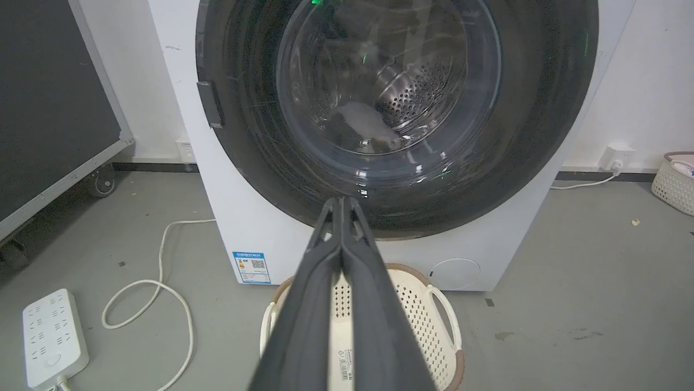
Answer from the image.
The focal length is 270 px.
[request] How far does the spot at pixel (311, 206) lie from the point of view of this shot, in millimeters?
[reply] approximately 444 mm
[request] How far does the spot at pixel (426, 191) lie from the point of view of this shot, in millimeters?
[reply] approximately 418 mm
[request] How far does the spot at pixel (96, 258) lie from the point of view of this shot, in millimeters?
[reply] approximately 745 mm
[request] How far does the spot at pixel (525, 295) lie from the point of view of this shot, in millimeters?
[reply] approximately 646 mm
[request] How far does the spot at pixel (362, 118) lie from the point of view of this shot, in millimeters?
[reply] approximately 441 mm
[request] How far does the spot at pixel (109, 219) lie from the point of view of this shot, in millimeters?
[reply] approximately 890 mm
